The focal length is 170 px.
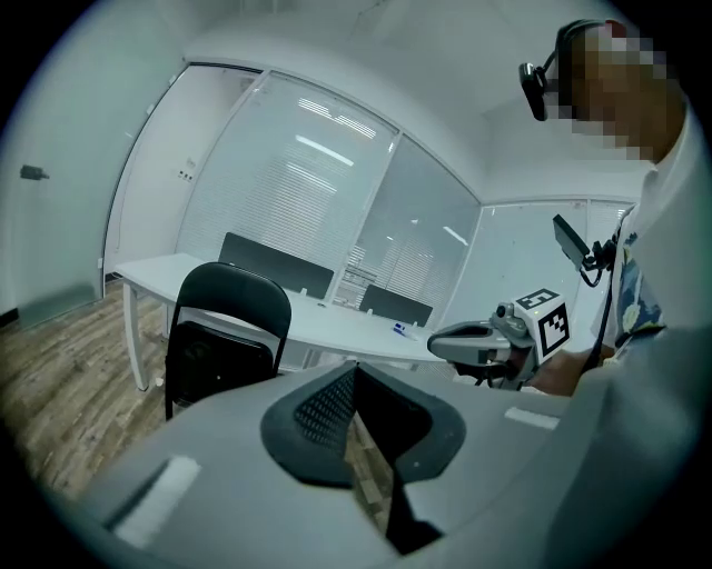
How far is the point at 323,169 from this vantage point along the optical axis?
3.541ft

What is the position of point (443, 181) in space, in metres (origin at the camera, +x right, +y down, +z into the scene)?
(0.883, -1.028, 1.394)

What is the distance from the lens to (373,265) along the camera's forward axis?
135.0 centimetres

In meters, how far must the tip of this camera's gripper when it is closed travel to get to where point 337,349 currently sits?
0.704

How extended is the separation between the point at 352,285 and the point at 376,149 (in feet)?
3.796

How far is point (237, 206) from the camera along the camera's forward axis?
951 mm

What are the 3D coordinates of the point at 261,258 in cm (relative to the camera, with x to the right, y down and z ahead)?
(-64.1, -18.3, 106.7)

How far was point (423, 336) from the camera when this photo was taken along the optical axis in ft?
4.777

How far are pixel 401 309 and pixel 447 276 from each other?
66.9 cm

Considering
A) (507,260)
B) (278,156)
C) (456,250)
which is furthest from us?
(456,250)

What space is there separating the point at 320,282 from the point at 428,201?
1.229 metres

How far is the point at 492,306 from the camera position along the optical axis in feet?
4.203

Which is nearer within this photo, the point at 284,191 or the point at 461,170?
the point at 284,191

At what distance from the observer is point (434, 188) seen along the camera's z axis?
4.535ft

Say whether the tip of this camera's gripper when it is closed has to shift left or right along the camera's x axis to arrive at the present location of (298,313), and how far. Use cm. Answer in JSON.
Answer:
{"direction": "left", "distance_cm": 32.0}

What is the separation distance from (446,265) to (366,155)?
1.300 metres

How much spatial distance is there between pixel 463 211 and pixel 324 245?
5.041ft

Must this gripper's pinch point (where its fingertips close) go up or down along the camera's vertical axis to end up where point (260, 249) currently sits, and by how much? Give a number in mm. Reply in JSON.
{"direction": "up", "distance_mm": 297}

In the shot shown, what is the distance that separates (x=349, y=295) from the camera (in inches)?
52.28

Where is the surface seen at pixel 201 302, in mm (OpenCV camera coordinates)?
(-582, 70, 505)

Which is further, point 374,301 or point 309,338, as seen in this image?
point 374,301

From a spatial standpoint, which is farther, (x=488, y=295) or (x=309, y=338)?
(x=488, y=295)

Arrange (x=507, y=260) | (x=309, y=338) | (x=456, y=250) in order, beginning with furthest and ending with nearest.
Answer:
(x=456, y=250)
(x=507, y=260)
(x=309, y=338)

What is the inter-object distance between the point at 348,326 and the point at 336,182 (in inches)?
40.79

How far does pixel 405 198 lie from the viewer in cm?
132.2

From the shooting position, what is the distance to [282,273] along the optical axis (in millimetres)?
1132

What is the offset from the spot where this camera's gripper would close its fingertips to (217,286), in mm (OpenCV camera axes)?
(-515, -48, 408)
